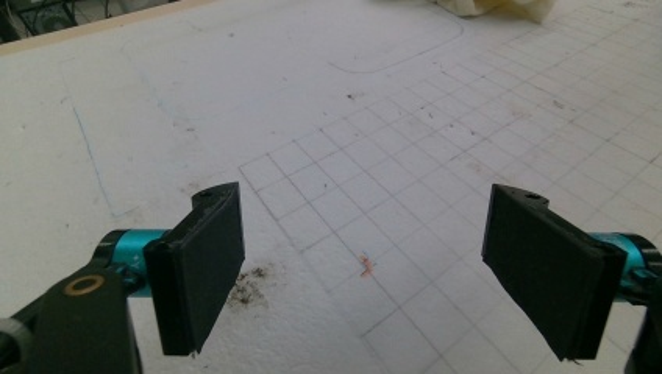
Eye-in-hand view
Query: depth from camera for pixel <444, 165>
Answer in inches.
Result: Somewhere near 7.9 inches.
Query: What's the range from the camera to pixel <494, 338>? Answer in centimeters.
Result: I'd say 13.5 centimeters.
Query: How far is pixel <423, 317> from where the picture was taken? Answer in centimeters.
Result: It's about 14.2 centimeters away.
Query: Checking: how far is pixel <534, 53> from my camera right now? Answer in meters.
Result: That's 0.287 meters.
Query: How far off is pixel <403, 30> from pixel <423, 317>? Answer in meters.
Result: I'd say 0.273 meters.
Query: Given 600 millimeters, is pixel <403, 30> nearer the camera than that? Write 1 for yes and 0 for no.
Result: 1
